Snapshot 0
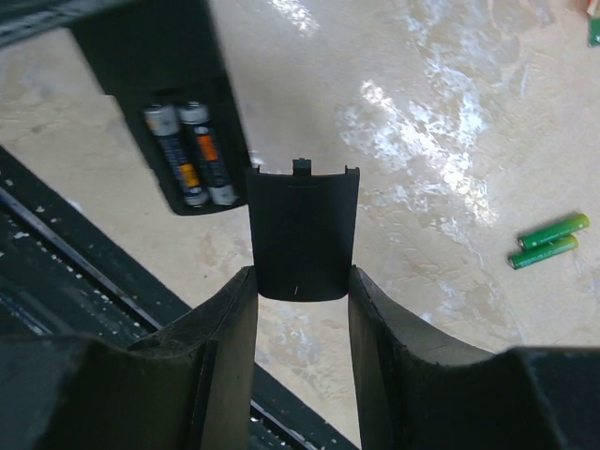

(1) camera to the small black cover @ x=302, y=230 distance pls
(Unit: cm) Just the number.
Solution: 13
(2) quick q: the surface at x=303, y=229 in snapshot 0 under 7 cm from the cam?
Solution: No
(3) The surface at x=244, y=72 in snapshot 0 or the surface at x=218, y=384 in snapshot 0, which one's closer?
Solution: surface at x=218, y=384 in snapshot 0
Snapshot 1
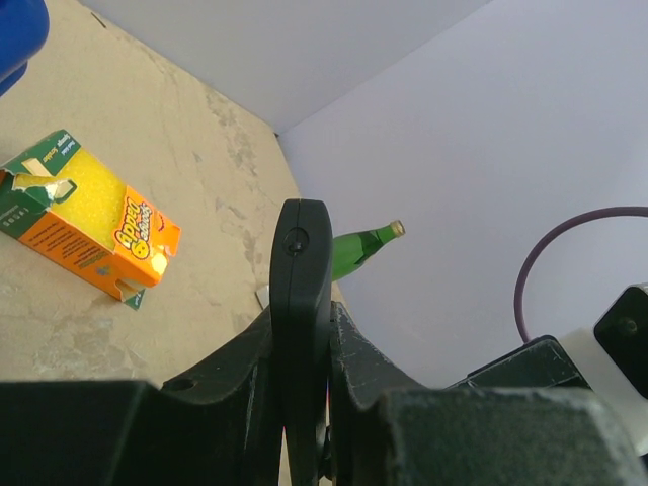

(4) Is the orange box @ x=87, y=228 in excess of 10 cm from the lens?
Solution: Yes
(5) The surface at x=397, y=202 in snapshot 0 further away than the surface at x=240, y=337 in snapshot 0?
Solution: Yes
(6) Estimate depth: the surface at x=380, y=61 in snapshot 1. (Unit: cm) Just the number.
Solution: 83
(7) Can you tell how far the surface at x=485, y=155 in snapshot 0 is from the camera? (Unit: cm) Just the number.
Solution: 24
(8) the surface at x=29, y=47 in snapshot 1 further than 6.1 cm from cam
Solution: Yes
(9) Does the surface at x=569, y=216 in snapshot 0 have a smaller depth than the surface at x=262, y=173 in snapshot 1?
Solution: Yes
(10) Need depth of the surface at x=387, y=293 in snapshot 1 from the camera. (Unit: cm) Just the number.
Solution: 82
